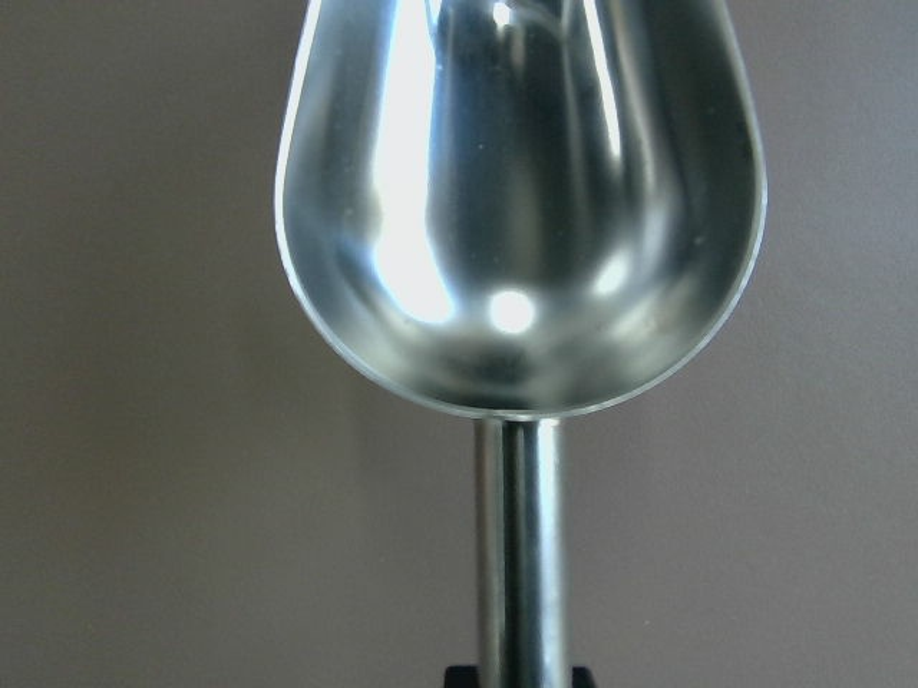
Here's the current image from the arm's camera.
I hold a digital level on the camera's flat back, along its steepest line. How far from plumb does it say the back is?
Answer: 87°
